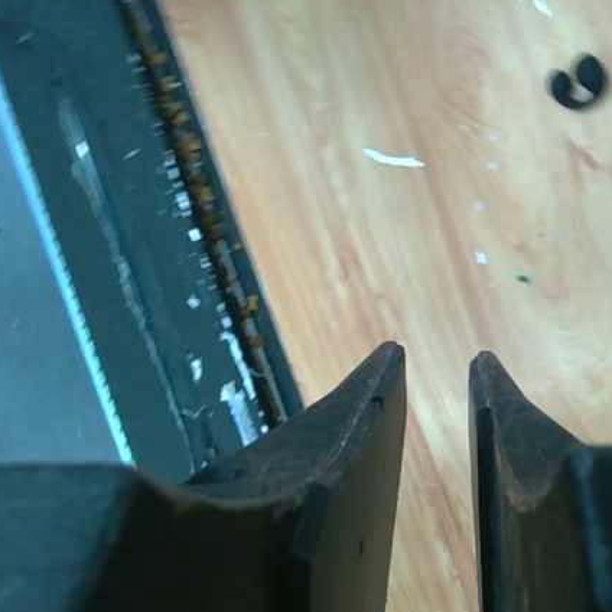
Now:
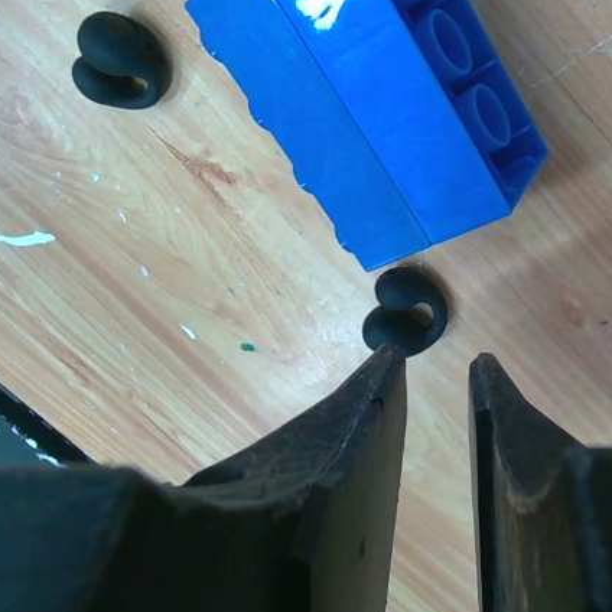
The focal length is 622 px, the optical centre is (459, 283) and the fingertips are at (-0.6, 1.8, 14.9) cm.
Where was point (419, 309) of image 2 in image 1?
out of view
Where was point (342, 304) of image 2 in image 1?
out of view
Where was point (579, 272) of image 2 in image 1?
out of view
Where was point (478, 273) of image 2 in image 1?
out of view
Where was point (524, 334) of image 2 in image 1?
out of view
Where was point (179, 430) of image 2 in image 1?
[402, 336]
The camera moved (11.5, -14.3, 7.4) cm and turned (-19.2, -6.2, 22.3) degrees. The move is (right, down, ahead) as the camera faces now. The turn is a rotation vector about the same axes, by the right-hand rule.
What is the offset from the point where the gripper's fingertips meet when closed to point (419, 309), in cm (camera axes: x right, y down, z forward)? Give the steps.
Same point in image 1: out of view, so can't triangulate
Depth by eye ~ 17.6 cm
Right of the camera = (x - centre x) * depth / focal length = (419 - 459) * 17.6 / 622 = -1.1 cm
Down from the camera = (y - centre y) * depth / focal length = (309 - 283) * 17.6 / 622 = 0.7 cm
Offset = (right, down, depth) - fingertips = (-1.1, 0.7, 17.6) - (-0.6, 1.8, 14.9) = (-0.5, -1.1, 2.7) cm
Would closing now pinch that exact spot? no
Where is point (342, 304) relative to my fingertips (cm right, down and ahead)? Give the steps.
Same point in image 1: out of view, so can't triangulate
Depth by eye ~ 19.0 cm
Right of the camera = (x - centre x) * depth / focal length = (342 - 459) * 19.0 / 622 = -3.6 cm
Down from the camera = (y - centre y) * depth / focal length = (304 - 283) * 19.0 / 622 = 0.6 cm
Offset = (right, down, depth) - fingertips = (-3.6, 0.6, 19.0) - (-0.6, 1.8, 14.9) = (-3.0, -1.2, 4.1) cm
Would closing now pinch that exact spot? no
